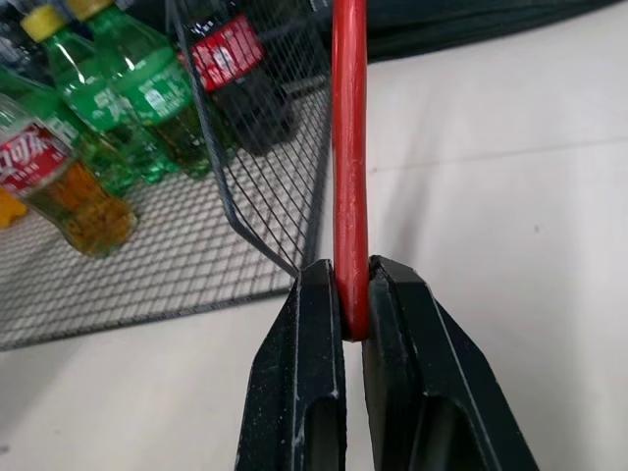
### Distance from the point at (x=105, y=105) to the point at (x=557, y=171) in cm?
33.7 centimeters

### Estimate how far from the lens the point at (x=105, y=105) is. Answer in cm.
32.6 centimeters

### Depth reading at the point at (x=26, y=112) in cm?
27.4 centimeters

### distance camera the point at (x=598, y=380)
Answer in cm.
13.1 centimeters

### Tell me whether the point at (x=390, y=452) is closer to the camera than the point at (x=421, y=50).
Yes

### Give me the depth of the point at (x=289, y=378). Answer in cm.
6.2 centimeters

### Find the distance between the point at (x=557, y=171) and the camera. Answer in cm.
20.5 centimeters

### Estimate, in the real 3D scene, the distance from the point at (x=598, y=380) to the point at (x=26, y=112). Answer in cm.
36.1 centimeters

